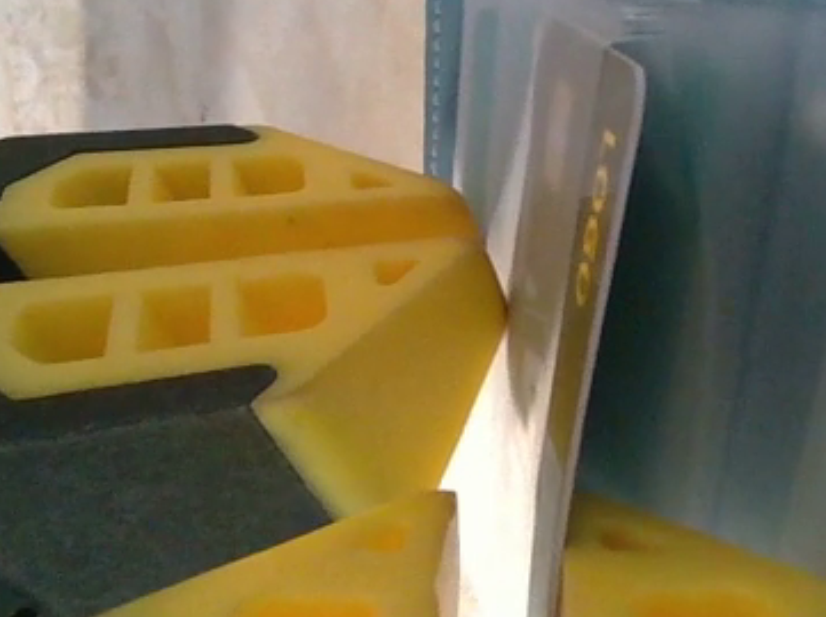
(1) How far from the tips of my gripper is the thin silvery card at 559,211? Answer in a sentence.
Solution: The straight-line distance between the gripper tips and the thin silvery card at 559,211 is 3.9 centimeters.
